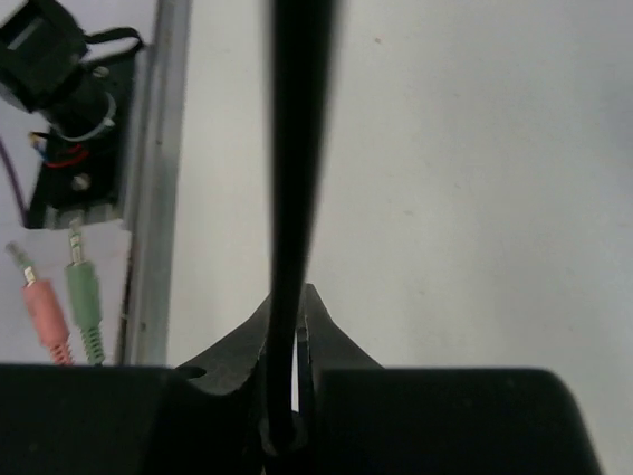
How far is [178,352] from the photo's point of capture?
13.30 inches

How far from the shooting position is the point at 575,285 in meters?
0.301

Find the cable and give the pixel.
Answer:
[297,139]

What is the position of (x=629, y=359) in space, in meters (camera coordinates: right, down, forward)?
(0.199, 0.077, 0.274)

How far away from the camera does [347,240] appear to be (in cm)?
35.1

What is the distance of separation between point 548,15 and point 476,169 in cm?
18.6

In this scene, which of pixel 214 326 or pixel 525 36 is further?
pixel 525 36

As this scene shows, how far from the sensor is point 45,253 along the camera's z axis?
0.409 m

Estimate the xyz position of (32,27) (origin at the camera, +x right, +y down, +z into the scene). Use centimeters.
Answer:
(-22.1, -16.3, 33.8)

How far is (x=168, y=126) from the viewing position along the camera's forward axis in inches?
17.95

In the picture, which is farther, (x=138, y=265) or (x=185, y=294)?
(x=138, y=265)

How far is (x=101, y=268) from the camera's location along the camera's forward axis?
388mm

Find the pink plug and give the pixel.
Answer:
[44,312]

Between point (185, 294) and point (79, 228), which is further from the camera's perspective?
point (79, 228)

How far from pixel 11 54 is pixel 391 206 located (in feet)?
1.042

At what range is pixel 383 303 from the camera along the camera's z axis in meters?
0.323

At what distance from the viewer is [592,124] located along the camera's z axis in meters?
0.352

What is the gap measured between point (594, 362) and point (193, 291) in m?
0.294

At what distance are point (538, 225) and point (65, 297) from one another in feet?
1.302
